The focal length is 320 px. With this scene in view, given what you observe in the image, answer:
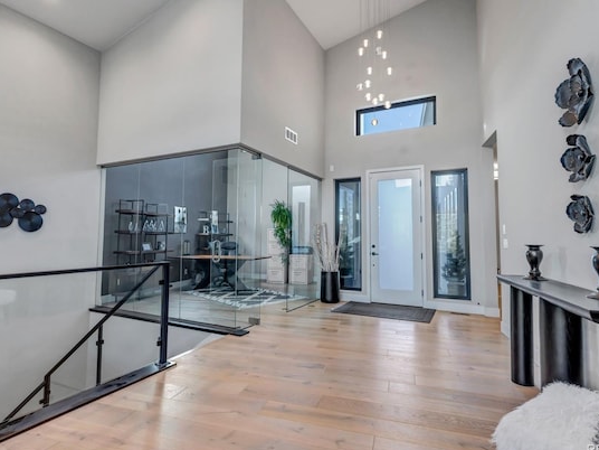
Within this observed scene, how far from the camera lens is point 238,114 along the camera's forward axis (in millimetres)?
3906

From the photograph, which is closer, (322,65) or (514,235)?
(514,235)

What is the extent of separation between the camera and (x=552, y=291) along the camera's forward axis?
202 cm

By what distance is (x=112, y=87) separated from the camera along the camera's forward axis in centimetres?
533

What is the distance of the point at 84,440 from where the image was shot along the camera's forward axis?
188 cm

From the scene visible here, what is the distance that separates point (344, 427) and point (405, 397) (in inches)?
24.4

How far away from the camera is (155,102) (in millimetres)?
4720

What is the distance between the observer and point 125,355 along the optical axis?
499cm

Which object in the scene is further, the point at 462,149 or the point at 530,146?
the point at 462,149

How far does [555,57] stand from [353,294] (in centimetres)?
446

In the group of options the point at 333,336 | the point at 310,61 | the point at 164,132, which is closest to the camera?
the point at 333,336

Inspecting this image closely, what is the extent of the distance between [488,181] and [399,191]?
4.52 feet

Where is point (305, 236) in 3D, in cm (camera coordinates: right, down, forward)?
(12, 22, 614)

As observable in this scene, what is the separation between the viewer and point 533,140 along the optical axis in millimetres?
2919

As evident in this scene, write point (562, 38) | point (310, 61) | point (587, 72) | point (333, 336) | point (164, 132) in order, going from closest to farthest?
point (587, 72) < point (562, 38) < point (333, 336) < point (164, 132) < point (310, 61)

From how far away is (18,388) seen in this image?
4.43m

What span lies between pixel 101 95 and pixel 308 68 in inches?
145

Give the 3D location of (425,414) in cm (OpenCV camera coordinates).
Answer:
(85, 128, 216)

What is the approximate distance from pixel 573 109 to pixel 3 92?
21.0ft

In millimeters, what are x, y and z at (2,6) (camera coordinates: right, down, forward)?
(-4051, -2988, 4310)

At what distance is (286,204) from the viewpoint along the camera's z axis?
5.96 metres

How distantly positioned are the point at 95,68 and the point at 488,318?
24.8 ft
